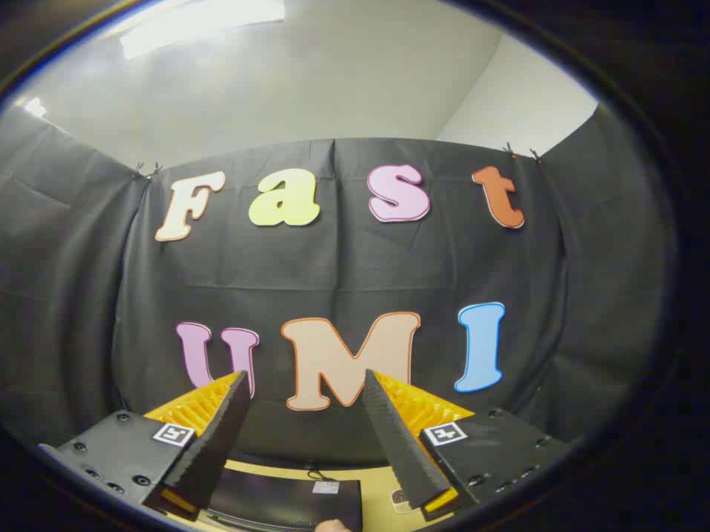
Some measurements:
estimated depth of the spot at (239, 217)	720 millimeters
lens-to-spot at (338, 251) distance	677 millimeters
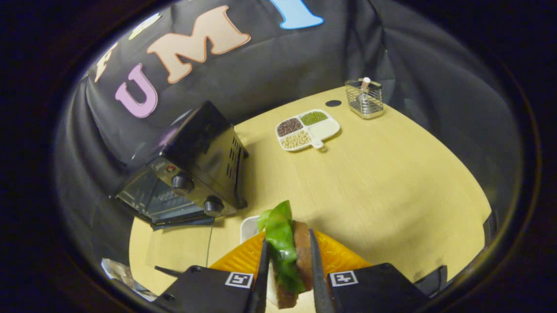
estimated depth of the spot at (372, 126)	333 millimeters
lens-to-spot at (334, 100) distance	506 millimeters
